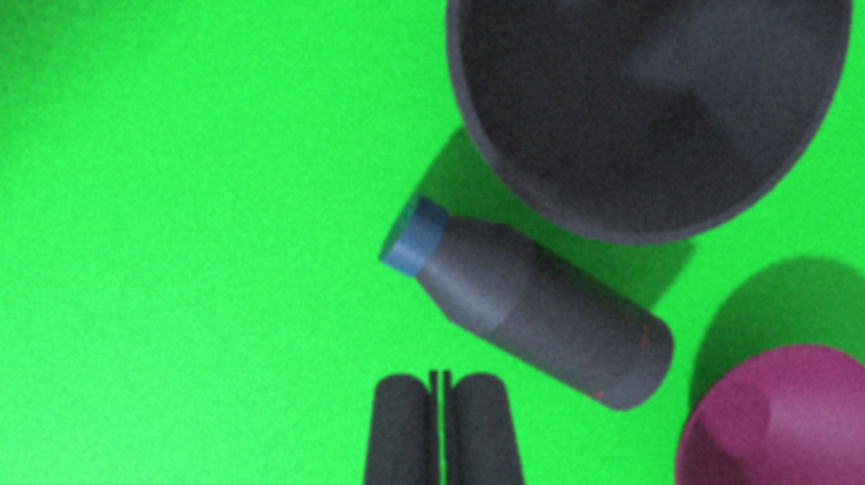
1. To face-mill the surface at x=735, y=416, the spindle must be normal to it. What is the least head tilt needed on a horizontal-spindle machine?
approx. 90°
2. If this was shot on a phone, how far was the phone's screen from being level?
approx. 14°
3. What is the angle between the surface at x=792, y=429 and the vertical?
approx. 47°
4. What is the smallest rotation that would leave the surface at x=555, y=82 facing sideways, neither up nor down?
approx. 90°
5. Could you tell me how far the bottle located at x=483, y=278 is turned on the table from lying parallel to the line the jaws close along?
approx. 32°
